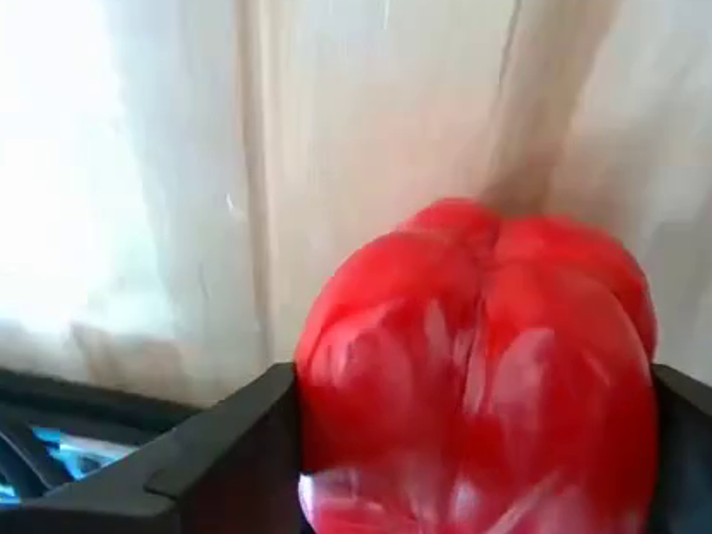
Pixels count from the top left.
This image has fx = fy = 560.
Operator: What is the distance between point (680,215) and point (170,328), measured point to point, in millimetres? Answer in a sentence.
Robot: Between point (680,215) and point (170,328), the distance is 162 mm.
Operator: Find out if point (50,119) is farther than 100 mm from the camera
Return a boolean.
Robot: True
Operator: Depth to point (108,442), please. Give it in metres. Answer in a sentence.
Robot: The distance from the camera to point (108,442) is 0.214 m.
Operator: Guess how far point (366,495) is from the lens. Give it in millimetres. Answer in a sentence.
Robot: Along the camera's viewing axis, point (366,495) is 91 mm out.
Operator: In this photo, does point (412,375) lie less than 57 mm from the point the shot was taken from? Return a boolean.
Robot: False
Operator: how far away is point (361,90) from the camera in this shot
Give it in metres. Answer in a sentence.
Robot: Seen from the camera, point (361,90) lies at a depth of 0.128 m.
